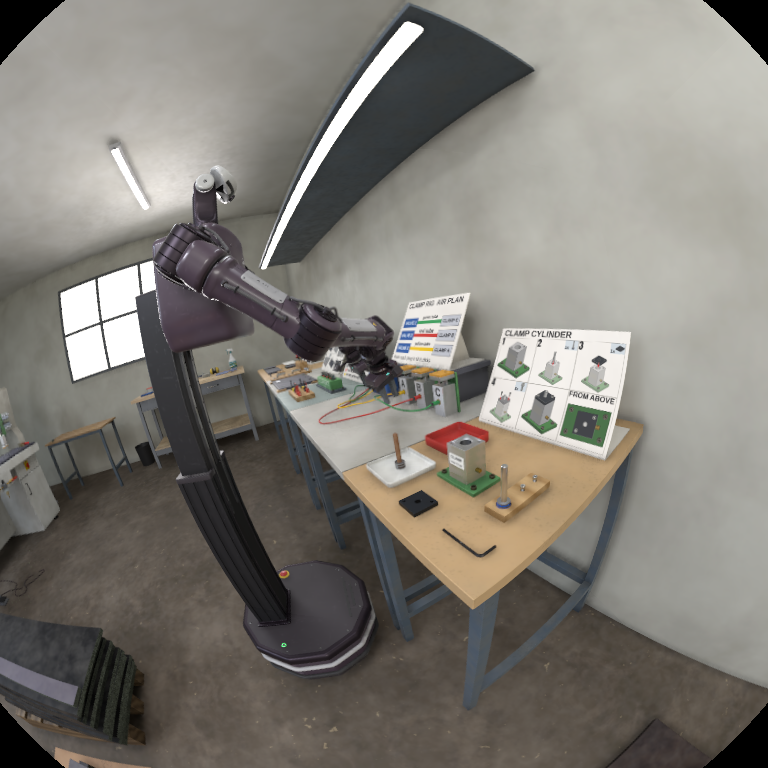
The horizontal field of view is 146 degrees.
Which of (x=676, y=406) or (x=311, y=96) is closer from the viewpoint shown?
(x=676, y=406)

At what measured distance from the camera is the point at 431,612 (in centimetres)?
103.4

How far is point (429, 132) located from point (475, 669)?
5.768 ft

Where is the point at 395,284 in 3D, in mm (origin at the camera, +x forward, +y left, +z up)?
(1579, -63, 542)

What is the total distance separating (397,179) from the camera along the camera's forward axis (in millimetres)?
1280

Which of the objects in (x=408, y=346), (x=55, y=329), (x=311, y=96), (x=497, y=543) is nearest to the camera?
(x=497, y=543)

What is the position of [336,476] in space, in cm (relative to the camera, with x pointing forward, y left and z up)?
(198.5, 32.7, -63.6)

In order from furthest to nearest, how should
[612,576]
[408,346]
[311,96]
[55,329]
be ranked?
1. [55,329]
2. [311,96]
3. [408,346]
4. [612,576]

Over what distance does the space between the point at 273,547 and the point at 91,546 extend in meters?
1.803

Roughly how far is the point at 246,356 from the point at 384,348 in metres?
3.514

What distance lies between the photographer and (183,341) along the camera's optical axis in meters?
0.560

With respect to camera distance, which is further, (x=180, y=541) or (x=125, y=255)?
(x=125, y=255)

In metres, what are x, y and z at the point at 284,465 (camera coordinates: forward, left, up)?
(2.713, 0.956, -0.783)

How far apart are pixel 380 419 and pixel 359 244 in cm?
128.9

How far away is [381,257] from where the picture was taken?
162.7cm

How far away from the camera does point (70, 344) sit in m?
2.493

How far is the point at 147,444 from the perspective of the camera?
118.73 inches

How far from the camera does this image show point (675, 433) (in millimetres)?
525

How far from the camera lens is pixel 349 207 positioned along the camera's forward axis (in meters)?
1.754

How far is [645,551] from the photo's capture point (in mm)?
607

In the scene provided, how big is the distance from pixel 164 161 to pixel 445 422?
9.791 feet

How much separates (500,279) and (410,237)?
0.583m

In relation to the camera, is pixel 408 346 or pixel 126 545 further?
pixel 126 545
